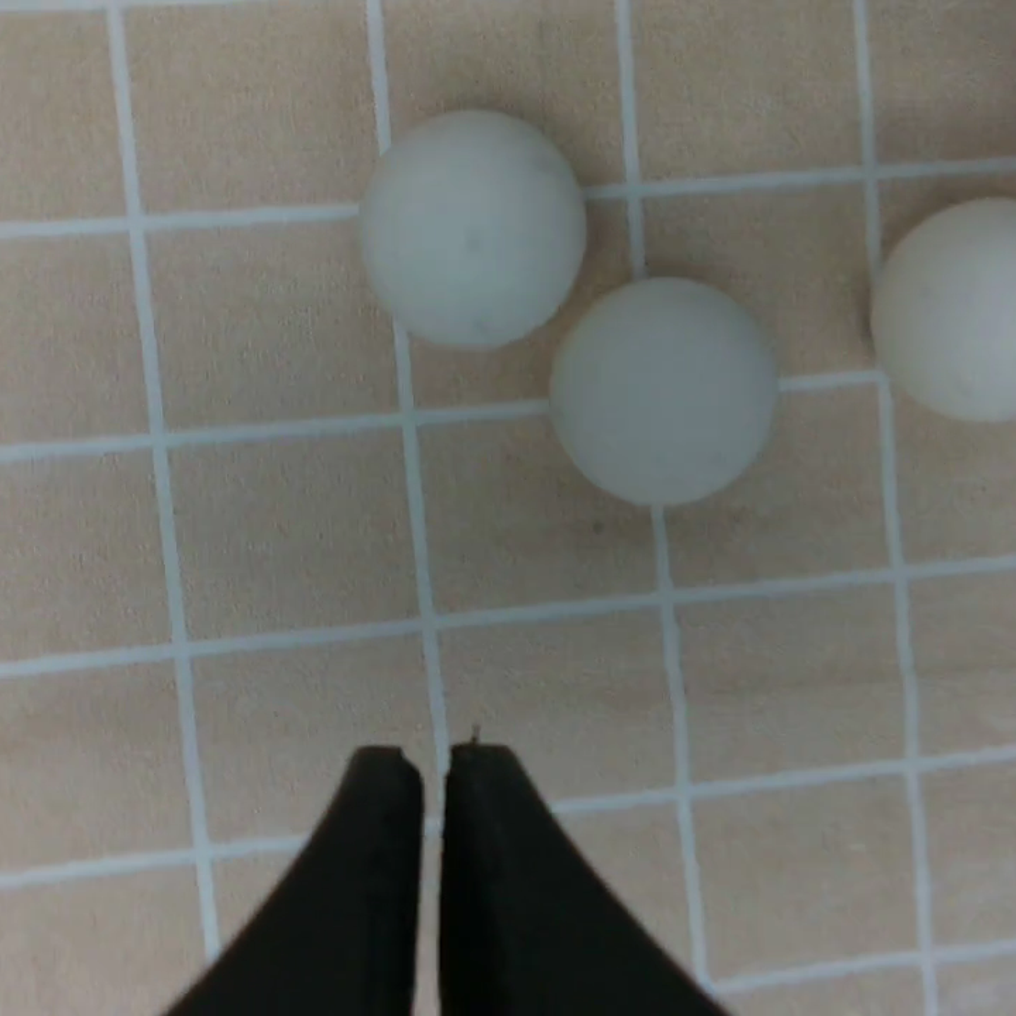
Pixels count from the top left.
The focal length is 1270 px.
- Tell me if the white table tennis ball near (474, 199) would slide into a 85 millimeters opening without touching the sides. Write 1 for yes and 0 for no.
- 1
